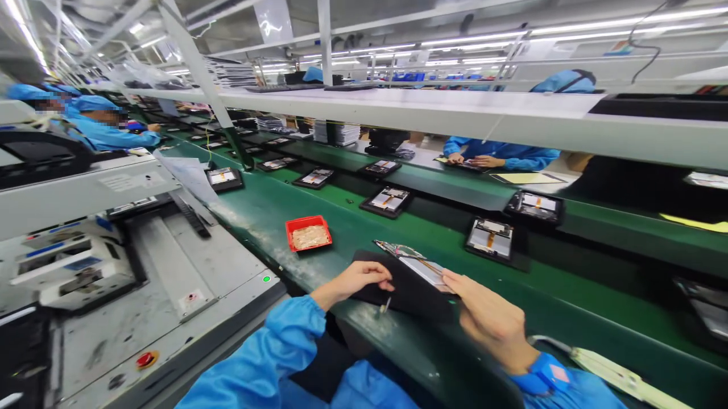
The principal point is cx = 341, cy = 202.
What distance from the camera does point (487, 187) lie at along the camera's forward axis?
0.880 meters

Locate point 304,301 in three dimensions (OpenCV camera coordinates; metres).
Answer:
(-0.067, 0.235, 0.323)

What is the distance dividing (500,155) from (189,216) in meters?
1.721

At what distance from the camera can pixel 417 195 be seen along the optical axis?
819 millimetres

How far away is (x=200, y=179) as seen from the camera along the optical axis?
22.97 inches

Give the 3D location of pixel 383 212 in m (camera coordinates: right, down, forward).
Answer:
(0.165, 0.049, 0.707)

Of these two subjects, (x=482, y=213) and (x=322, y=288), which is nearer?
(x=322, y=288)

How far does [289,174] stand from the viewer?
0.998 meters

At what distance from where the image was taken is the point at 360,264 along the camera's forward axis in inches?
14.85

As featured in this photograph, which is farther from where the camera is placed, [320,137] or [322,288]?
[320,137]

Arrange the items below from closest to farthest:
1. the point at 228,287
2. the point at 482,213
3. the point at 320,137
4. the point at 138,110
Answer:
the point at 228,287
the point at 482,213
the point at 320,137
the point at 138,110

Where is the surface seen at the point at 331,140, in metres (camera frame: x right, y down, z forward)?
(-0.080, -0.647, 1.418)

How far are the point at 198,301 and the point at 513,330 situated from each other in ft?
2.115

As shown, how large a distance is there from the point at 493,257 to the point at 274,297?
693 mm

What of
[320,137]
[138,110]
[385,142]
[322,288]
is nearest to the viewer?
[322,288]

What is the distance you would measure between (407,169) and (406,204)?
40.4 cm

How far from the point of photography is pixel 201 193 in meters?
0.640

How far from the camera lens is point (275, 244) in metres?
0.590

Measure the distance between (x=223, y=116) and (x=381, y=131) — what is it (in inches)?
33.16

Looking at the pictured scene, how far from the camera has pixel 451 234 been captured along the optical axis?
60.9cm

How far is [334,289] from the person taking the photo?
13.09 inches

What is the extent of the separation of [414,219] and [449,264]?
0.746 ft
